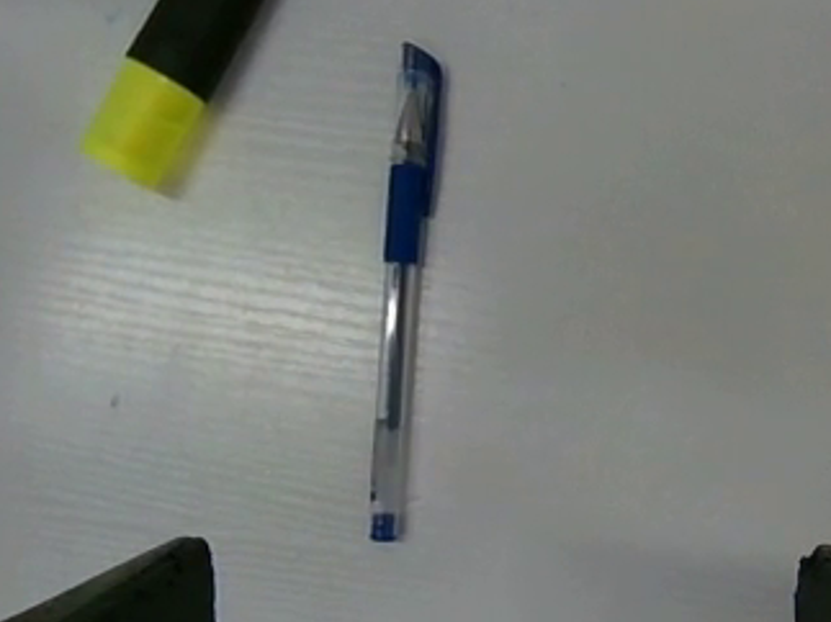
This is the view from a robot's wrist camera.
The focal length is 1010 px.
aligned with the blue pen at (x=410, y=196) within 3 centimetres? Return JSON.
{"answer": false}
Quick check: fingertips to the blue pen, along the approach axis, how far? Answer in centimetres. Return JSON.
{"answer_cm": 16.5}
